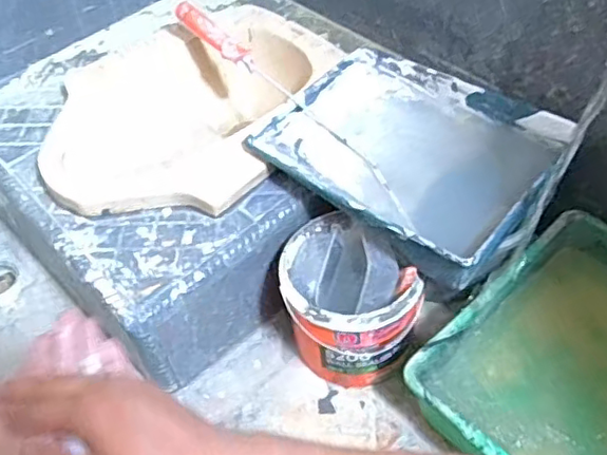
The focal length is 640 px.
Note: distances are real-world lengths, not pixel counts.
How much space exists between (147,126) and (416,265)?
516mm

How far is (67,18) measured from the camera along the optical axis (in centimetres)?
114.3

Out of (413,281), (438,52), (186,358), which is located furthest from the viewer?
(438,52)

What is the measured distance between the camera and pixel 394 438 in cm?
87.4

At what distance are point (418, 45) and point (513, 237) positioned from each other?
41.3 cm

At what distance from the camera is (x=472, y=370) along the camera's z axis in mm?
856

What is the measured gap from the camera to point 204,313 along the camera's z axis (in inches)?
34.26

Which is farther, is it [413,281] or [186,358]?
[186,358]

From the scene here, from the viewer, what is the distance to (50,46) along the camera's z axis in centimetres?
115.5

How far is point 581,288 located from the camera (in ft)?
3.046

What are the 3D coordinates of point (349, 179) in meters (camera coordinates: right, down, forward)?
(0.062, -0.063, 0.853)

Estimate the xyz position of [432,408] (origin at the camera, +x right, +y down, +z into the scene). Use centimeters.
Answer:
(15.6, 22.0, 77.8)

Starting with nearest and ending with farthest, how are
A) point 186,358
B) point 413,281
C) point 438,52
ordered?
point 413,281 → point 186,358 → point 438,52

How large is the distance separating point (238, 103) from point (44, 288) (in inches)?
18.44

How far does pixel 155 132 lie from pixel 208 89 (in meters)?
0.149

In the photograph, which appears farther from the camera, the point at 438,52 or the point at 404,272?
the point at 438,52

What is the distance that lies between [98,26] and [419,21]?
0.591 m

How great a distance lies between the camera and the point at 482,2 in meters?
0.906

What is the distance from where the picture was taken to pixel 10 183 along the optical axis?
0.955 metres

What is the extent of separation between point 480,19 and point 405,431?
591mm

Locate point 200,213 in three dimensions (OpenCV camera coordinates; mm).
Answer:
(-144, -19, 884)

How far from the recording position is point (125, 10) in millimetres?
1208

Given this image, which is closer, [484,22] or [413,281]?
[413,281]
